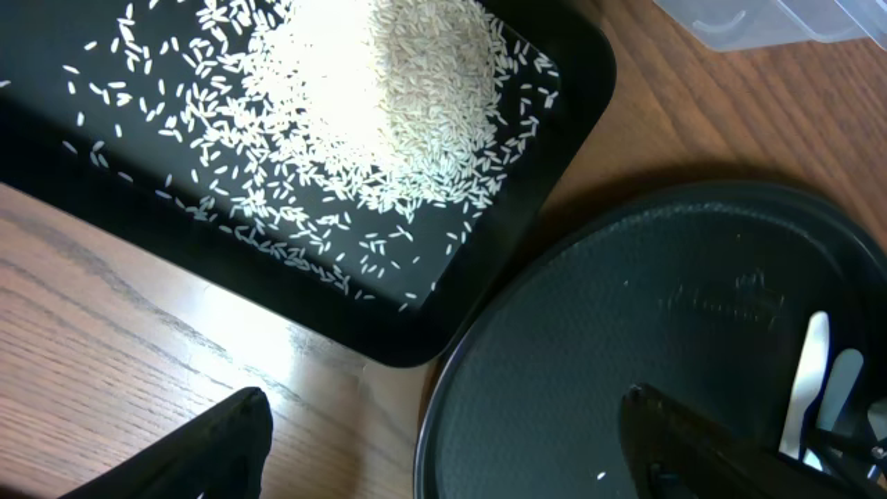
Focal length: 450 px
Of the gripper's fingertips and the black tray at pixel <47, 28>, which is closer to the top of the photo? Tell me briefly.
The black tray at pixel <47, 28> is closer to the top edge than the gripper's fingertips.
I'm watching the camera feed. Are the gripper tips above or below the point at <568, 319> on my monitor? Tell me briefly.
In the camera image, the gripper tips are below the point at <568, 319>.
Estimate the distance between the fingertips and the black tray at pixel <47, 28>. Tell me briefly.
My estimate: 0.24 m.
